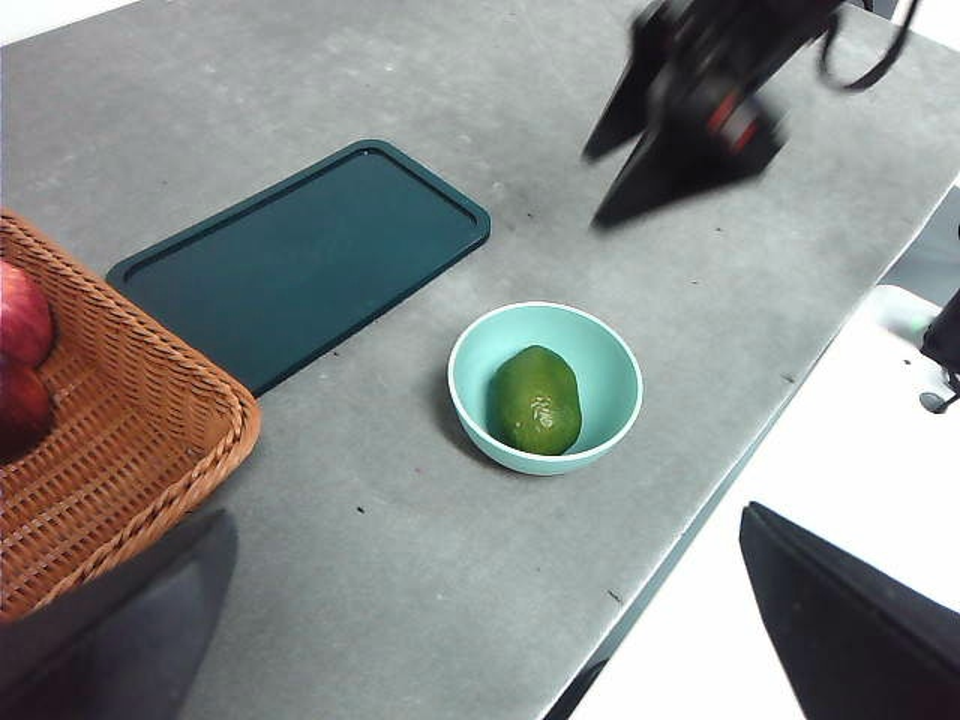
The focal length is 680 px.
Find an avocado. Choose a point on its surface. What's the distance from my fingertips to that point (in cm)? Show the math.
Where the fingertips would meet: pixel (496, 524), depth ≈ 12.3 cm
Avocado: pixel (536, 399), depth ≈ 42.0 cm
Ahead = object depth - fingertip depth = 42.0 - 12.3 = 29.7 cm
Right of the fingertips ≈ 2.7 cm
Down from the fingertips ≈ -0.5 cm
Straight-line distance = √(ahead² + right² + down²) = √(29.7² + 2.7² + (-0.5)²) = 29.8 cm
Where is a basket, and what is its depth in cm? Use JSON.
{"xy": [105, 435], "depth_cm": 42.1}
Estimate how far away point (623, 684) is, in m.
0.370
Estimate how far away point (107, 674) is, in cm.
8.7
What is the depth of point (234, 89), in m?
0.667
